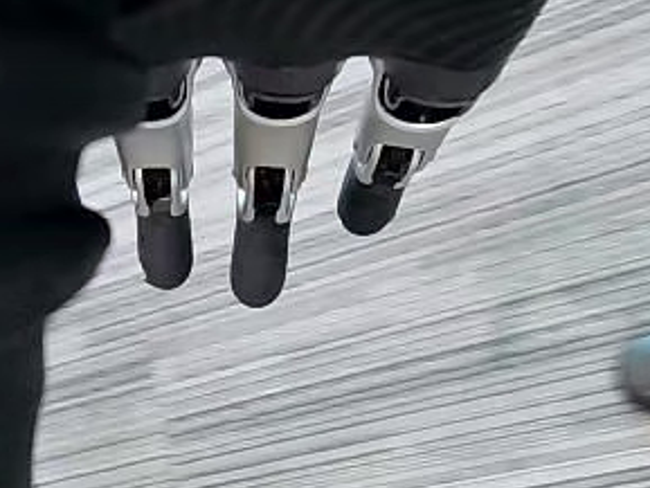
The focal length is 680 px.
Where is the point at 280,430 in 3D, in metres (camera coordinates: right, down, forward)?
(-0.039, 0.164, 0.586)

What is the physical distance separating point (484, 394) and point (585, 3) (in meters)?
0.32

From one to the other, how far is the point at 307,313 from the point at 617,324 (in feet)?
0.78

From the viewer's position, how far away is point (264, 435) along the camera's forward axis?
588 millimetres

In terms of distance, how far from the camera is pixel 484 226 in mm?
586

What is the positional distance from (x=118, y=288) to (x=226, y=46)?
613 millimetres

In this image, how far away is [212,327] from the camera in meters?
0.62

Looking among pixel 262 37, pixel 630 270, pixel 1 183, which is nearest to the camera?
pixel 1 183

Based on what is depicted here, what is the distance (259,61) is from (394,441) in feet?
1.70

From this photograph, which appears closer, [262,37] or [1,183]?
[1,183]

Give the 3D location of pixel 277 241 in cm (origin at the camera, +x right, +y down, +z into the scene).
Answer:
(-1.3, -0.1, 17.6)

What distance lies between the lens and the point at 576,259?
0.56 m

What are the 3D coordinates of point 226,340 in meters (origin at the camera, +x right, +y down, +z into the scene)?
(-0.091, 0.089, 0.616)

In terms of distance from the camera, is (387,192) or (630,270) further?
(630,270)

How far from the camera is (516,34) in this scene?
0.313 feet

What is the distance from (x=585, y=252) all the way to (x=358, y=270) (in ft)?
0.56

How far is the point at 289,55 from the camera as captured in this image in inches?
3.26

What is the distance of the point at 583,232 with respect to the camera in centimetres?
56.7

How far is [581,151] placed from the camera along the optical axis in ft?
1.91

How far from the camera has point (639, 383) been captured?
528 mm

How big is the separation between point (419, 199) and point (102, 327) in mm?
324

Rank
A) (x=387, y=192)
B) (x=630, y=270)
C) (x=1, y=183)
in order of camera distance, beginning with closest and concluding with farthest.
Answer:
1. (x=1, y=183)
2. (x=387, y=192)
3. (x=630, y=270)
